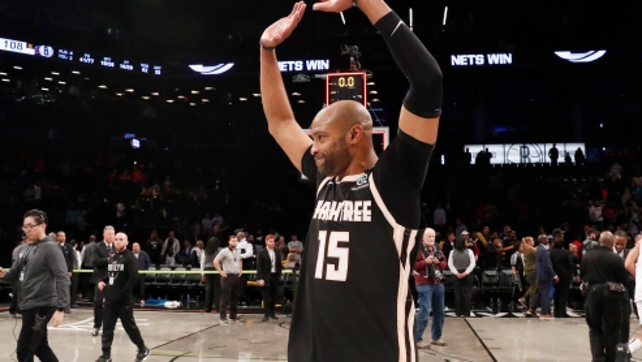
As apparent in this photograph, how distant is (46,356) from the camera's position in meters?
6.95

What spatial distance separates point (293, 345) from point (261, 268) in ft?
39.7

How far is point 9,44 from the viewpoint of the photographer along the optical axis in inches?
1004

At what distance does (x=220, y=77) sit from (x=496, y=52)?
40.2 feet

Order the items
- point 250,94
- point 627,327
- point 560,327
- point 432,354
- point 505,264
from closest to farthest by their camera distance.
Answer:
point 627,327
point 432,354
point 560,327
point 505,264
point 250,94

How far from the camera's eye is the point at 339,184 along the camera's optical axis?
245 centimetres

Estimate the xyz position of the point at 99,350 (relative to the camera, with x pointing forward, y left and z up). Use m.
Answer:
(10.45, 3.61, -2.77)

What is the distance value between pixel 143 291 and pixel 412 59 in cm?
1721

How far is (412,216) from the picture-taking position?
230 centimetres

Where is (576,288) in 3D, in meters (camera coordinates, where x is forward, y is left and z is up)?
(16.97, -6.93, -2.92)

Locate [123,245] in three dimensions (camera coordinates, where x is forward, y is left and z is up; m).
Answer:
(9.47, 2.92, -0.95)

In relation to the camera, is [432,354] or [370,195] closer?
[370,195]

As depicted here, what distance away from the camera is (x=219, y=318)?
48.6ft

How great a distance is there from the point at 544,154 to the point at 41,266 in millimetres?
23937

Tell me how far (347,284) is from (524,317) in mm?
14204

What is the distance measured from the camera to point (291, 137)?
112 inches

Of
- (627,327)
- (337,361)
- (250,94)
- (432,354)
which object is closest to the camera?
(337,361)

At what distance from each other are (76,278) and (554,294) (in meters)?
12.6

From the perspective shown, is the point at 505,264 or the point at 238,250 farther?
the point at 505,264

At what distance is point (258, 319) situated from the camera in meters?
14.8

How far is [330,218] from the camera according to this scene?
2.38 m

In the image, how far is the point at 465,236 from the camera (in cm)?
1410
